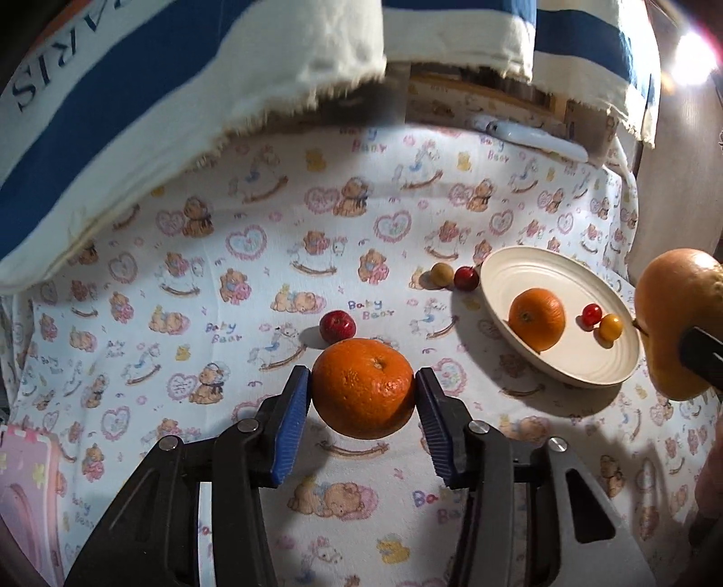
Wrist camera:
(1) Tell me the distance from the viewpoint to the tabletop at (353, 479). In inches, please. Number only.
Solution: 5.3
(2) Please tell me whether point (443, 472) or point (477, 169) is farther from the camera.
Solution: point (477, 169)
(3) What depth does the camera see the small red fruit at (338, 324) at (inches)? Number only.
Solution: 8.1
